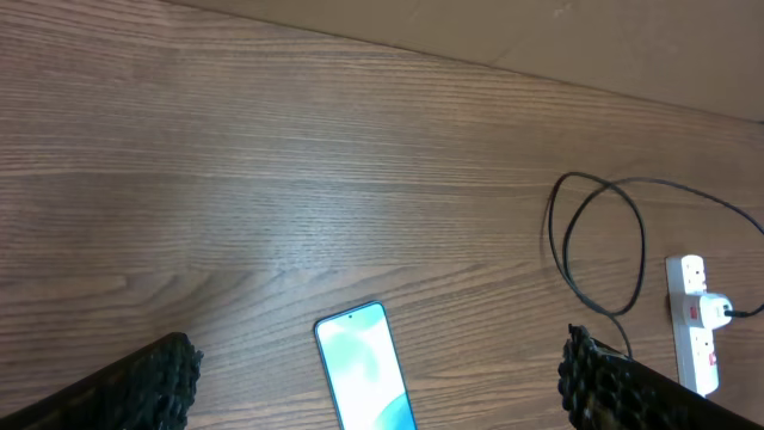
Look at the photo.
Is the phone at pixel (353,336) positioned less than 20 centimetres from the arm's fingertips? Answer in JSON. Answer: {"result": false}
